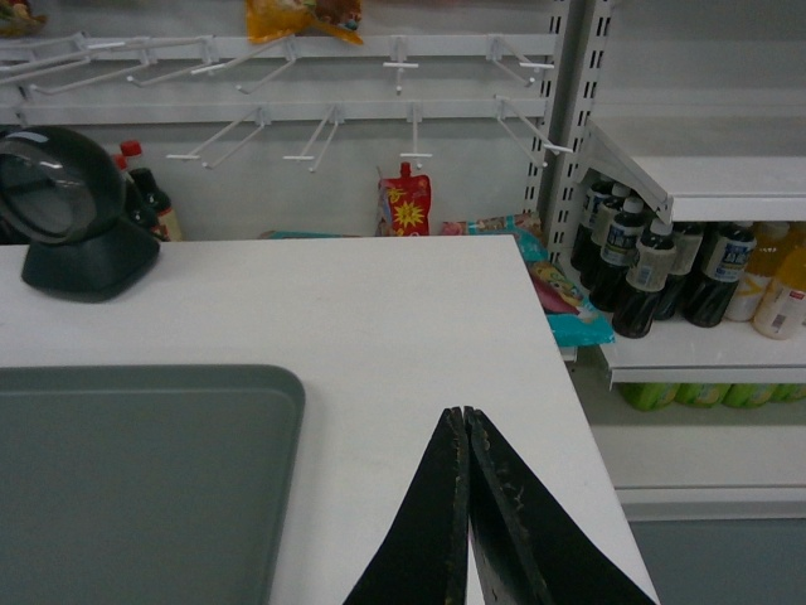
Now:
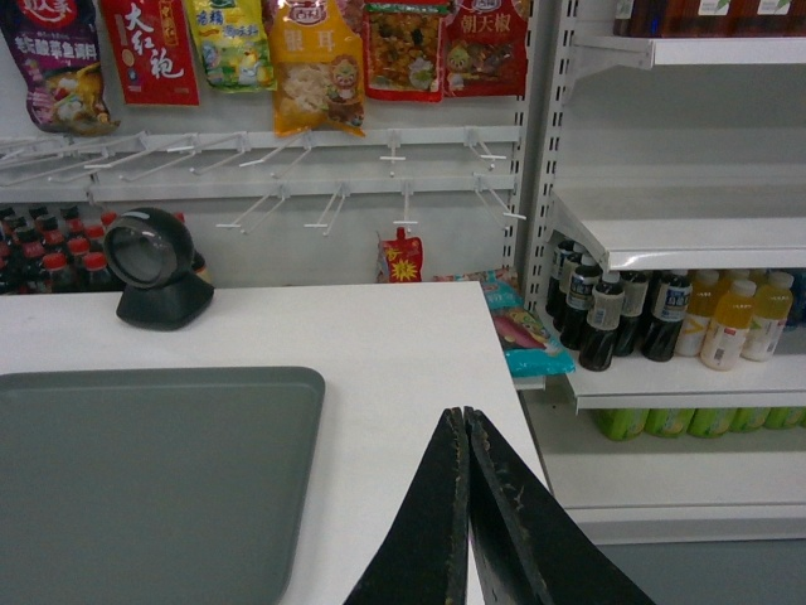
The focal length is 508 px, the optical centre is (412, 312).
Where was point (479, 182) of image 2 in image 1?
[502, 106]
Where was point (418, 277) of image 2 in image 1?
[425, 224]
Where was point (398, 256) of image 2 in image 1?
[402, 197]
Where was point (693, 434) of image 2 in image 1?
[729, 404]
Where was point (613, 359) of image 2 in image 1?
[653, 324]
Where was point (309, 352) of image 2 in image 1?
[285, 337]
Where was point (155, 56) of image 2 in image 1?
out of view
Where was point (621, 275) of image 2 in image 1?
[674, 226]
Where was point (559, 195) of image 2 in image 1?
[600, 126]
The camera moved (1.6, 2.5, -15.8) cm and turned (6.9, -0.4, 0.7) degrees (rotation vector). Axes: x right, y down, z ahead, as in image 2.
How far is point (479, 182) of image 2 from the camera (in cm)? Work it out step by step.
In image 1: (502, 106)
Lens distortion: small
Without the rotation = (502, 106) rotated by (-6.9, 0.4, -0.7) degrees = (500, 173)
Disparity in x = 500 - 479 = 21 px
Pixels from centre = 500 - 412 = 88 px
Depth = (focal length · move right - pixels from centre · move ahead) / disparity = (508 · 1.6 - 88 · (-15.8)) / 21 = (812.8 - (-1390.4)) / 21 = 2203.2 / 21 = 104.9 cm
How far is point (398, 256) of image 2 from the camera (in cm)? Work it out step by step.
In image 1: (402, 197)
Lens distortion: small
Without the rotation = (402, 197) rotated by (-6.9, 0.4, -0.7) degrees = (405, 260)
Disparity in x = 405 - 398 = 7 px, too small to triangulate
Estimated depth ≈ 108.3 cm
